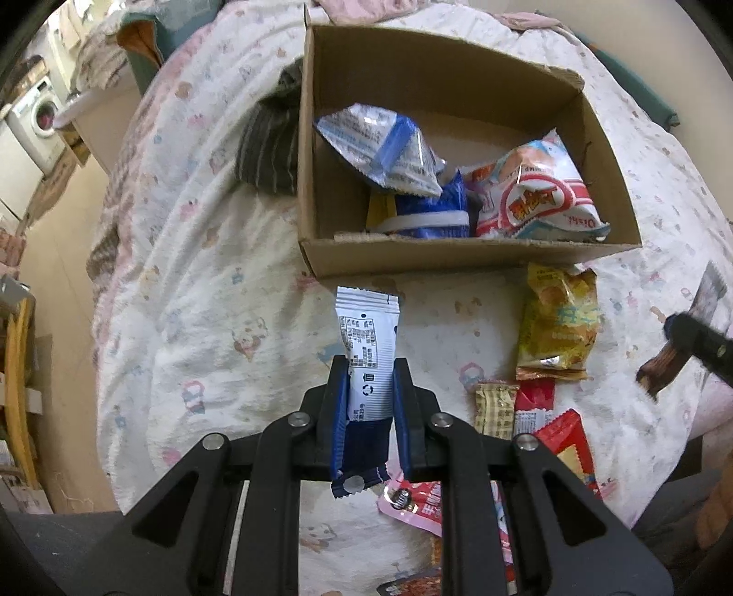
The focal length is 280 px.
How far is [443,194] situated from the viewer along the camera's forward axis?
0.621ft

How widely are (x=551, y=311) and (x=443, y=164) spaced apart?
15.7 cm

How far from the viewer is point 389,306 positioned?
0.123m

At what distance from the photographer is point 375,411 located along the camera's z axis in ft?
0.334

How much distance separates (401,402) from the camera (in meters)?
0.087

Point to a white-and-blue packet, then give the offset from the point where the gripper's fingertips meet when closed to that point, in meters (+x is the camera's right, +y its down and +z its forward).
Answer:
(367,339), offset (0.000, -0.017, -0.020)

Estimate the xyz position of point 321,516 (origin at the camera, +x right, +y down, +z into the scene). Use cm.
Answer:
(-3.0, 14.3, 13.9)

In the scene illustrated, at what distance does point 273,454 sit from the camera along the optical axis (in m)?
0.061

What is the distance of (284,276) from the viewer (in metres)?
0.203

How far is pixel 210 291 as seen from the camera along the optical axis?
0.194m

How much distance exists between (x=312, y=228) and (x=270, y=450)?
9.9 cm

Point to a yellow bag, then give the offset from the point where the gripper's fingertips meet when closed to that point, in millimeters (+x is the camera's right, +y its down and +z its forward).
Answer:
[556, 326], offset (134, -12, 37)

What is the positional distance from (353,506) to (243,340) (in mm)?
134

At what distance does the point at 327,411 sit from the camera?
3.21 inches

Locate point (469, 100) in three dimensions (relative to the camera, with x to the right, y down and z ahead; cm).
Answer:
(10.3, -19.7, 22.3)

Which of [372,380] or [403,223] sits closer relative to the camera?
[372,380]

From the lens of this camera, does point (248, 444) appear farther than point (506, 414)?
No

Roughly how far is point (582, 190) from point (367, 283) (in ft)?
0.574

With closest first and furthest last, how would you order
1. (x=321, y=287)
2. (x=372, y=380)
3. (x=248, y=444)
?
(x=248, y=444) → (x=372, y=380) → (x=321, y=287)

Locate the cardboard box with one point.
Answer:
[458, 264]
